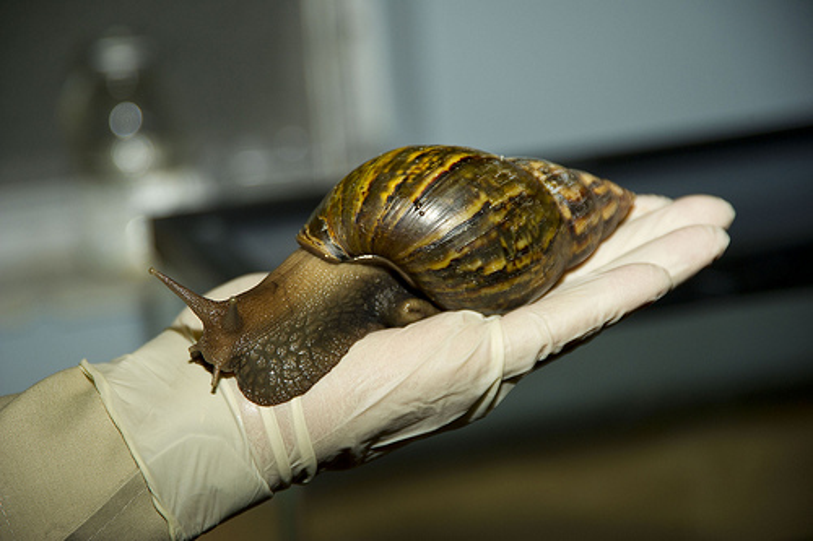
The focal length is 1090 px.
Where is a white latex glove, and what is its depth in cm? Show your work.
Location: (381, 372)
Endpoints: (137, 460), (727, 241)
Size in the image = sqrt((727 - 137)**2 + (460 - 241)**2) = 629 px
True size ~ 22.5 cm
Depth = focal length * true size / size in the image = 1090 * 22.5 / 629 = 39.0 cm
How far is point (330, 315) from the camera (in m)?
0.41
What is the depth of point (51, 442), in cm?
37.9
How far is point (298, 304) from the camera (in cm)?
41.2
